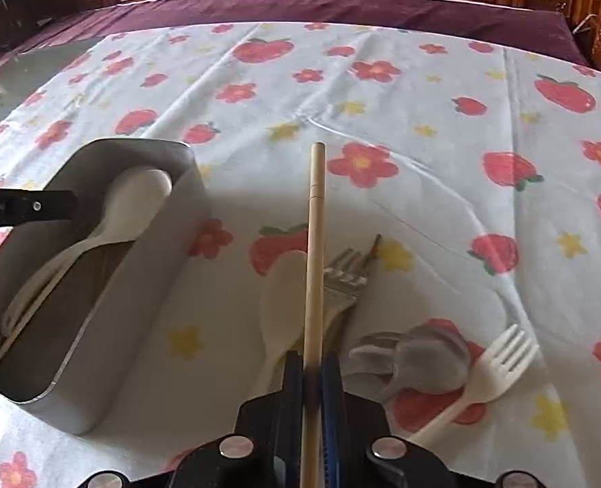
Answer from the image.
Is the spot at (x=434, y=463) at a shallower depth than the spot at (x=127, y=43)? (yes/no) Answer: yes
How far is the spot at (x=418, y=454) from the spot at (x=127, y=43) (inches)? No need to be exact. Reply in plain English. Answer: Roughly 30 inches in a straight line.
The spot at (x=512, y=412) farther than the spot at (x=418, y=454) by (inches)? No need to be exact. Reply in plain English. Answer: Looks like 5 inches.
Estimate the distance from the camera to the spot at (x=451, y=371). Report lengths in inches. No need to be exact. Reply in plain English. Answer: Somewhere near 8 inches.
